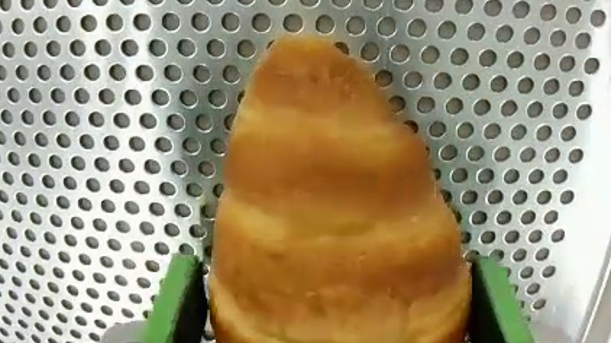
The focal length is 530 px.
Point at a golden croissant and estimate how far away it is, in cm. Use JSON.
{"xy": [340, 285], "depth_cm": 10.8}
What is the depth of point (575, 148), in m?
0.145
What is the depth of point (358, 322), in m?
0.108
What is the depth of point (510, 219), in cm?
15.3
